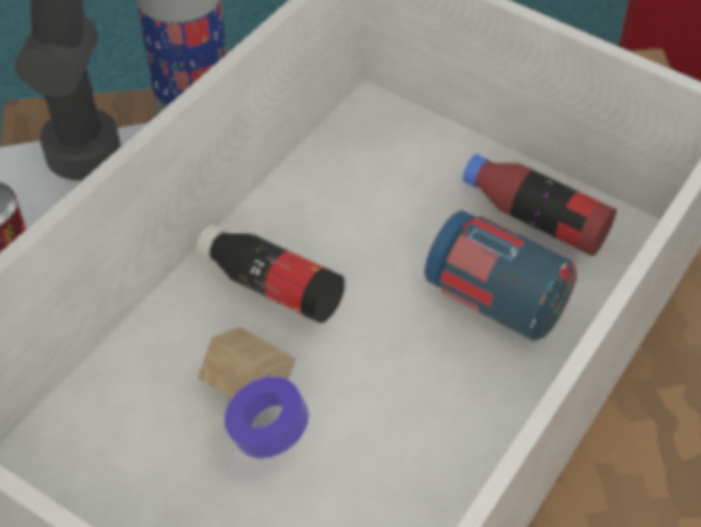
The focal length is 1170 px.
Query: How far is it from the bottle at pixel column 542, row 202 over to the spot at column 234, row 397? A rough figure will do.
Result: 338 mm
Query: Of the spot at column 368, row 129 and the block at pixel column 242, row 362, which one is farther from the camera?
Result: the spot at column 368, row 129
Query: I'd like the distance from the camera to the bottle at pixel column 542, row 202. A rough figure will do.
Result: 1063 mm
Query: How much distance separates the camera from the spot at column 441, row 324? A rough figure will do.
Result: 1033 mm
